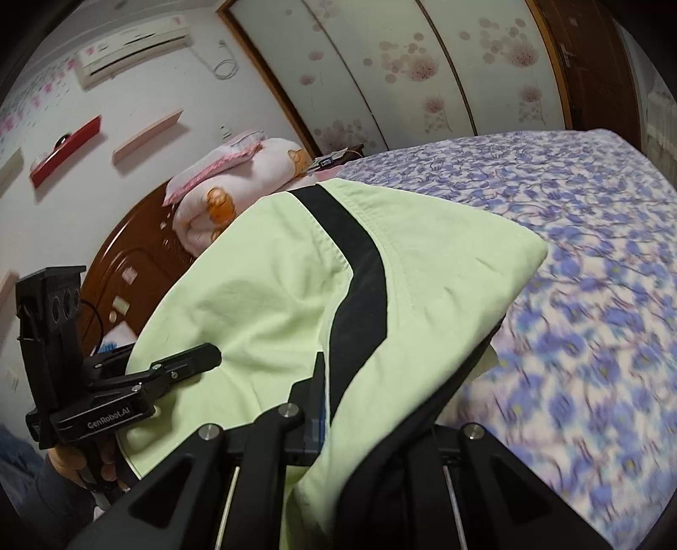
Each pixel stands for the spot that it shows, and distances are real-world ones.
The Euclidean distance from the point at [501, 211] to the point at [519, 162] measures 32.8 cm.
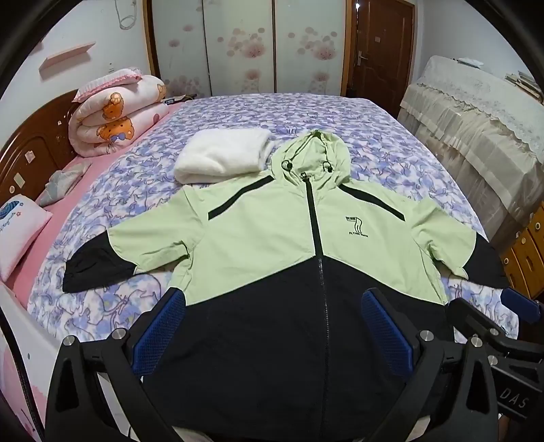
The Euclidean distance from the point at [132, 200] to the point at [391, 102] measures 315.3 cm.
